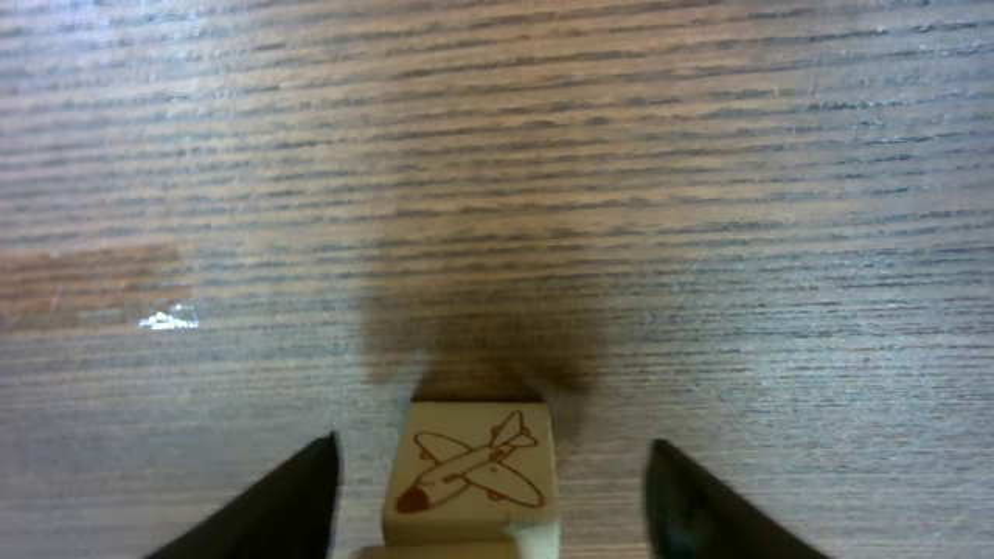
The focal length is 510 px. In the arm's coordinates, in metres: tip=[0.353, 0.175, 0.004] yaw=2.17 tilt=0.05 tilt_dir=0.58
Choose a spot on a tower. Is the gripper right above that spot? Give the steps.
Tower: pixel (463, 468)
Spot straight below the gripper: (491, 463)
Gap right in the picture: about -0.005 m
Gap up in the picture: about 0.002 m
Picture right, in the arm's axes = (cos(yaw), sin(yaw)) = (cos(2.17), sin(2.17)) = (-0.564, 0.826)
Picture up, in the arm's axes = (-sin(yaw), cos(yaw)) = (-0.826, -0.564)
Move = gap right * picture right + gap up * picture up = -0.005 * (-0.564, 0.826) + 0.002 * (-0.826, -0.564) = (0.001, -0.005) m
New position = tip + move = (0.353, 0.175) + (0.001, -0.005) = (0.354, 0.170) m
Distance to move = sqrt(0.001^2 + (-0.005)^2) = 0.005 m
Lined up (within 0.02 m)? 0.005 < 0.02, so yes
